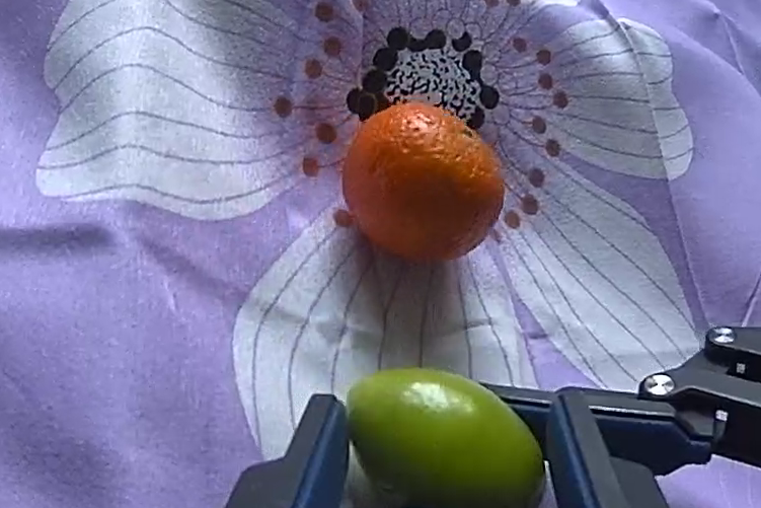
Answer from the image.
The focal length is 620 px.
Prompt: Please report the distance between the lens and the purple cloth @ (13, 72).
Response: 11.9 centimeters.

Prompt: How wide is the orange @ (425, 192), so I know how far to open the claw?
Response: 4.0 centimeters wide.

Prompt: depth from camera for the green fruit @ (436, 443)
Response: 11.1 centimeters or so.

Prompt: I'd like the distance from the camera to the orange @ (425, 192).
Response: That's 14.3 centimeters.

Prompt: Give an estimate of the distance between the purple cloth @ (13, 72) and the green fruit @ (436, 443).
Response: I'd say 13.2 centimeters.

